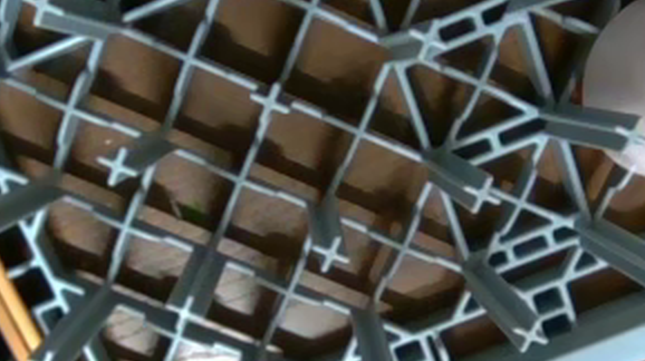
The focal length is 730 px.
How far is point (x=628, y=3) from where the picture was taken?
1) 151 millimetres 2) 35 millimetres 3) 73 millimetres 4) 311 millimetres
4
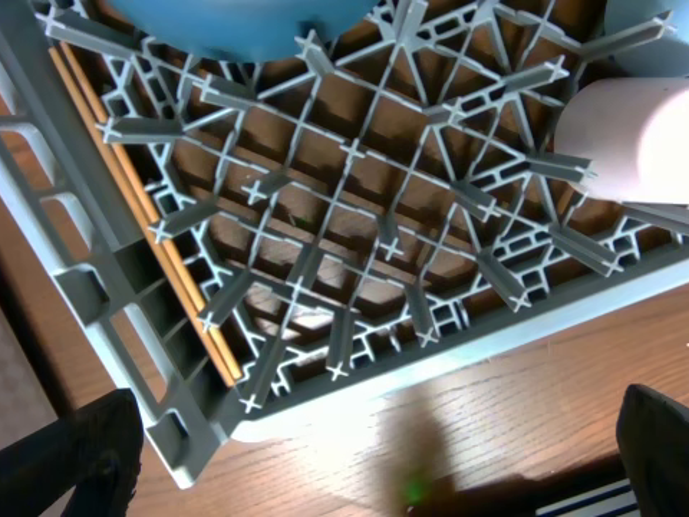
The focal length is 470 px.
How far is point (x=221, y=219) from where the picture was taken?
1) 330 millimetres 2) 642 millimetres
1
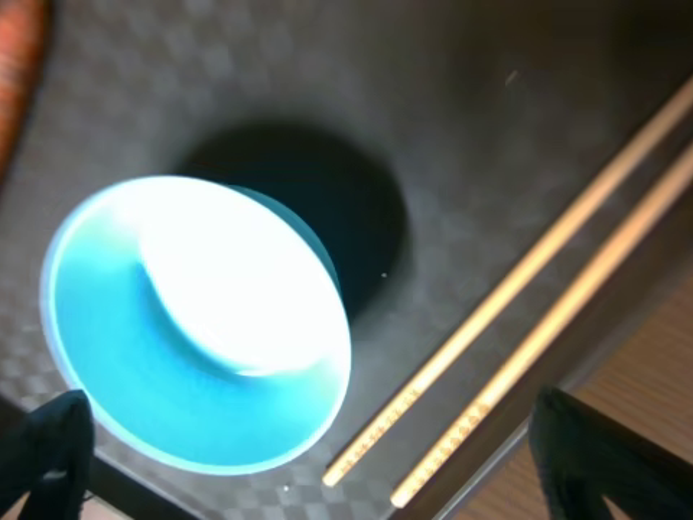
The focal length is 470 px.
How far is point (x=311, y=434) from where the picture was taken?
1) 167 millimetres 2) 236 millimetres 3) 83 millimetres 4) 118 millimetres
1
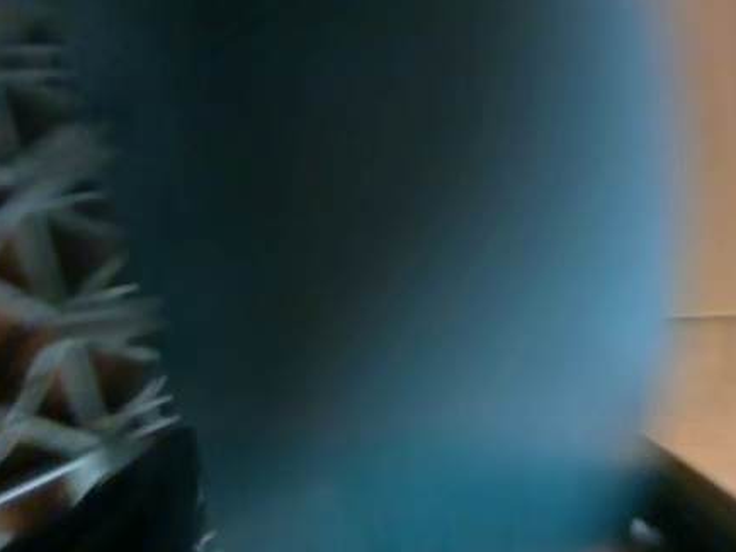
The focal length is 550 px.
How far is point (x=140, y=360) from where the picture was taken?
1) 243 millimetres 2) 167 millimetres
1
